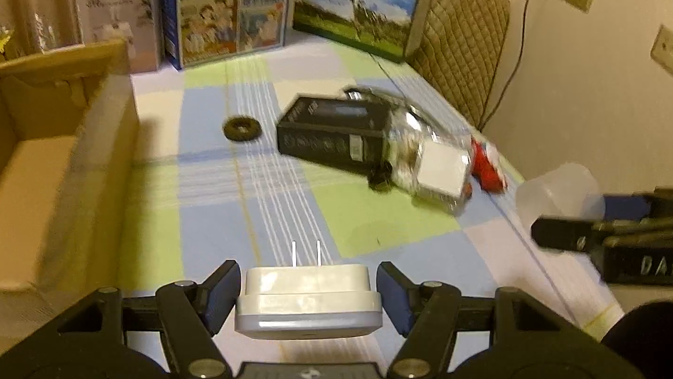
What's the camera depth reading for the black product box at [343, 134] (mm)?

383

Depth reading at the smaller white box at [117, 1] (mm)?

444

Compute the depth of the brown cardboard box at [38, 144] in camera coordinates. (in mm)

386

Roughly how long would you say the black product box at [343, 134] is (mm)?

125

